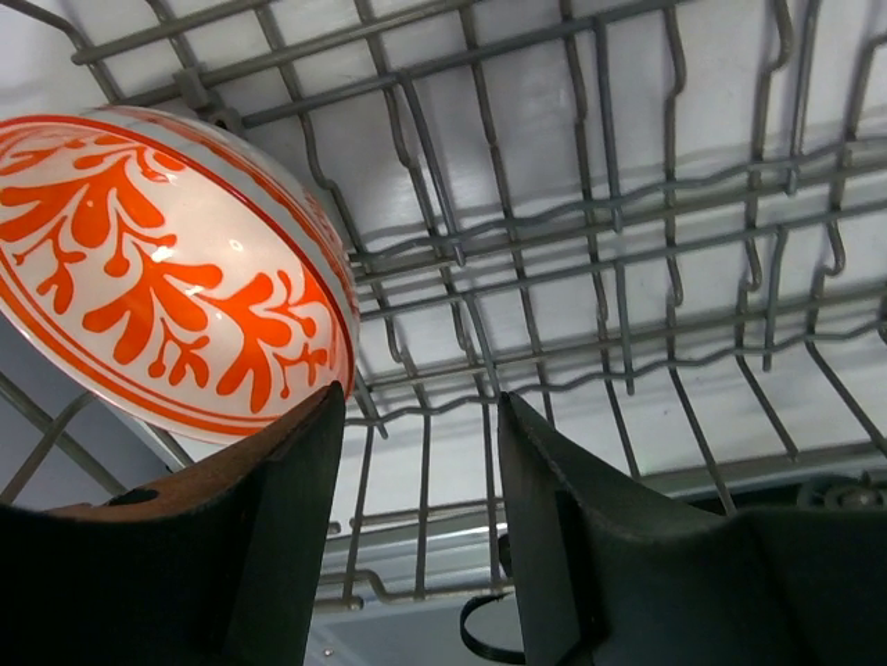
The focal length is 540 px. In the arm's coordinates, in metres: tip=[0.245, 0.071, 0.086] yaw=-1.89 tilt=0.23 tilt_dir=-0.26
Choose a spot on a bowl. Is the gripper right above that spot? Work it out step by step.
Bowl: at (173, 269)
Where the gripper would land: (431, 264)
Error right in the image ~ -0.090 m
Error up in the image ~ 0.008 m
Image right, in the arm's axes = (cos(yaw), sin(yaw)) = (cos(-1.89), sin(-1.89)) = (-0.314, -0.949)
Image up, in the arm's axes = (-sin(yaw), cos(yaw)) = (0.949, -0.314)
Move = error right * image right + error up * image up = -0.090 * (-0.314, -0.949) + 0.008 * (0.949, -0.314) = (0.036, 0.083) m
New position = tip + move = (0.245, 0.071) + (0.036, 0.083) = (0.281, 0.154) m
Distance to move = sqrt(0.036**2 + 0.083**2) = 0.090 m
Lined up (within 0.02 m)? 0.090 >= 0.02, so no
